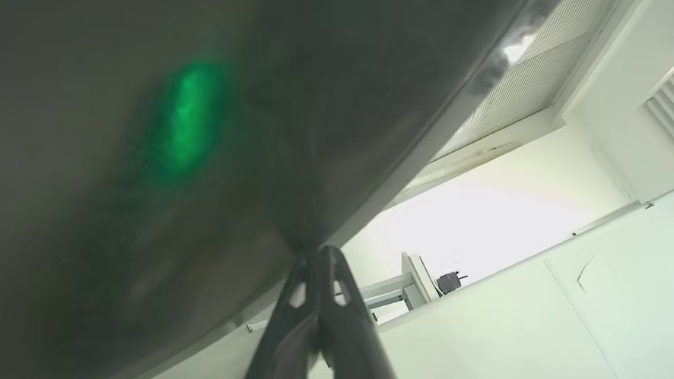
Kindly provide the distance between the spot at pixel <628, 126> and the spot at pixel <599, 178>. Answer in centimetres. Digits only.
32.2
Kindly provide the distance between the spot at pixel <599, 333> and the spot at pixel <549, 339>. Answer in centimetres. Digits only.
14.9
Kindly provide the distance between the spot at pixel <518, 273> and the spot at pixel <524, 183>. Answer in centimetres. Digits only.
127.9
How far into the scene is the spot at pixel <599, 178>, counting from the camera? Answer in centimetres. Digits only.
225.4
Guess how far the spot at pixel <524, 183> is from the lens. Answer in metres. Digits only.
2.259
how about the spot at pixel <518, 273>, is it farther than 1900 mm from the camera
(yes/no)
no
